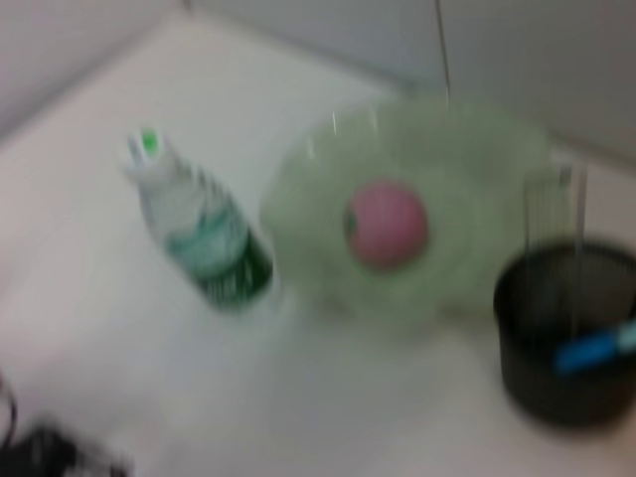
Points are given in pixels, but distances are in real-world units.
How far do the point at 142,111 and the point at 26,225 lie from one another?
6.90 inches

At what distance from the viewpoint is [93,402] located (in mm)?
457

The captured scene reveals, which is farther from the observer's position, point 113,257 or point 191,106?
point 191,106

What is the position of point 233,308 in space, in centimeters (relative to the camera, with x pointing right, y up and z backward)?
(-6.7, -5.0, -43.8)

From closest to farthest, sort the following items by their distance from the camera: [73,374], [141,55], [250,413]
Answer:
1. [250,413]
2. [73,374]
3. [141,55]

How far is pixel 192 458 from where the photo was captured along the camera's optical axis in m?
0.410

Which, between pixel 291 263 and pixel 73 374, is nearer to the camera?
pixel 291 263

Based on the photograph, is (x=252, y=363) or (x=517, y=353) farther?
(x=252, y=363)

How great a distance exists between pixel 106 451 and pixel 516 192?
13.70 inches

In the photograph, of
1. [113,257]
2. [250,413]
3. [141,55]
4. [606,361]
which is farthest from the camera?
[141,55]

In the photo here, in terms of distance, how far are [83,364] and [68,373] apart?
0.045 ft

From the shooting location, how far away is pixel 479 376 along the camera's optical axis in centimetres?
39.3

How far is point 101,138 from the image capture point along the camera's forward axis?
66.3 centimetres

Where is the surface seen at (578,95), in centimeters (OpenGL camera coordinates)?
(18.5, 10.5, -44.2)

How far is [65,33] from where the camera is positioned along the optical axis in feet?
2.330

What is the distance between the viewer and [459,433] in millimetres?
375

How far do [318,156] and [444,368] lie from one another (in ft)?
0.659

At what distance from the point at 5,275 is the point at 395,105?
389mm

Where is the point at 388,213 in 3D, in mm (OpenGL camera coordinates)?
(45, 19, -423)

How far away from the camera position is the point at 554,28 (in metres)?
0.413

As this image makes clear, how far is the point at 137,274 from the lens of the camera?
52.4 centimetres

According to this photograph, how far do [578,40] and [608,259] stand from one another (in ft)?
0.552

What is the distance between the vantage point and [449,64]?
51.2cm
